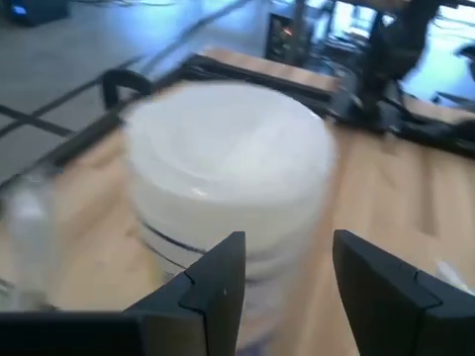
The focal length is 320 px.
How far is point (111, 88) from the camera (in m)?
0.573
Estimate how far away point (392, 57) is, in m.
0.480
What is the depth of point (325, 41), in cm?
260.2
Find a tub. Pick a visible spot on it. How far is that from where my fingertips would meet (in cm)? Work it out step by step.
Where the fingertips would meet: pixel (293, 237), depth ≈ 11.0 cm
Tub: pixel (233, 163), depth ≈ 13.8 cm
Forward = object depth - fingertip depth = 13.8 - 11.0 = 2.8 cm
Right of the fingertips ≈ -2.3 cm
Down from the fingertips ≈ -2.7 cm
Straight-line distance = √(forward² + right² + down²) = √(2.8² + (-2.3)² + (-2.7)²) = 4.5 cm
